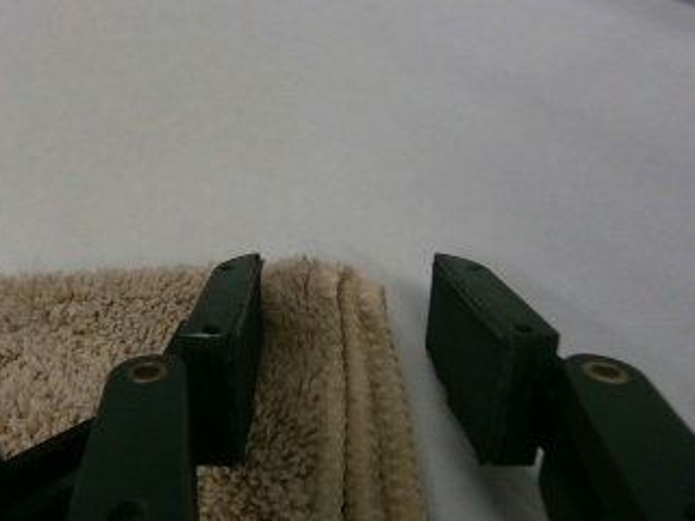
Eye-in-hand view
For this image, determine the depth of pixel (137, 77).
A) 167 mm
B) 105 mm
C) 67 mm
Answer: A)
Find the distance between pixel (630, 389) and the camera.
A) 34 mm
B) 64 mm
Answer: B)
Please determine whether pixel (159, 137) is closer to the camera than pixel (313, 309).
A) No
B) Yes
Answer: A)
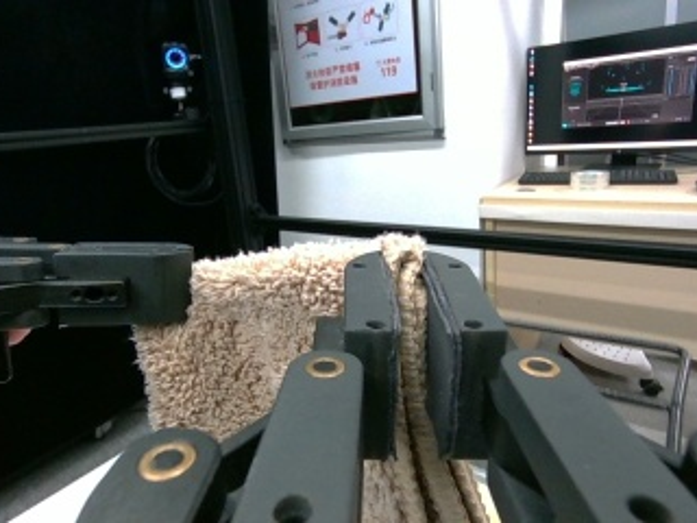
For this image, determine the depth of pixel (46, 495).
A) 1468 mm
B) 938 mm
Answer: A)
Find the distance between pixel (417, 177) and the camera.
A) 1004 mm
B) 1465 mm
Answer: B)
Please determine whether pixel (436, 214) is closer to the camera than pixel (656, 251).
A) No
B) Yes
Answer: A)
